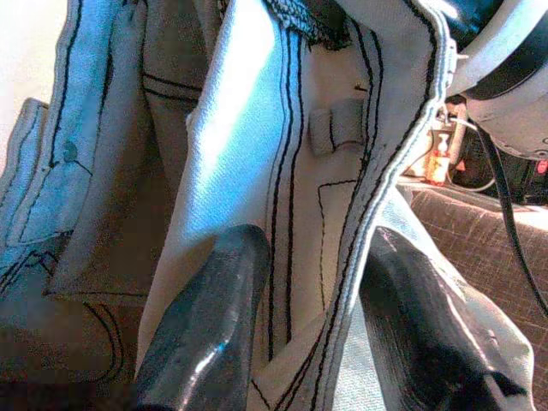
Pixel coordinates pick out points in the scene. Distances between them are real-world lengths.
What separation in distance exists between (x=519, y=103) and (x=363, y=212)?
0.101 meters

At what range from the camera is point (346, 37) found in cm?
11.8

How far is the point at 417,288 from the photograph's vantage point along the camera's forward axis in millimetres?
65

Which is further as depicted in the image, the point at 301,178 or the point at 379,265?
the point at 301,178

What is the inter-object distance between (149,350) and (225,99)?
0.224 feet

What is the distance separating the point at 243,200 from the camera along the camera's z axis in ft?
0.353

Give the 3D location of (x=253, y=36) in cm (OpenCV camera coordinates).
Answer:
(-0.7, -5.1, 10.4)

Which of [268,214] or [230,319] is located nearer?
[230,319]

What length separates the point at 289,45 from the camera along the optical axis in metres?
0.114

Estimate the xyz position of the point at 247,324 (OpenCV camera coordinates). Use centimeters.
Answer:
(-0.6, 2.2, 6.5)

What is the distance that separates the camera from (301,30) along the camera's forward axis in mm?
114

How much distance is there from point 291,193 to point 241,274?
0.051m

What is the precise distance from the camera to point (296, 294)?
0.366 ft

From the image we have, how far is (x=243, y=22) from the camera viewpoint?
0.331 feet

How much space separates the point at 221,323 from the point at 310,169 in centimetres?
7.2

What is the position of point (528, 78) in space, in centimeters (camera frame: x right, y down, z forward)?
(8.7, -4.4, 11.9)

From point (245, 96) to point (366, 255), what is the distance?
0.060 m

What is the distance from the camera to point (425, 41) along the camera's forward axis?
0.258 feet

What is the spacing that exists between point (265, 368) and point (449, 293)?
2.37 inches

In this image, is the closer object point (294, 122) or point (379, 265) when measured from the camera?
point (379, 265)

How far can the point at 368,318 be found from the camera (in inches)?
3.09
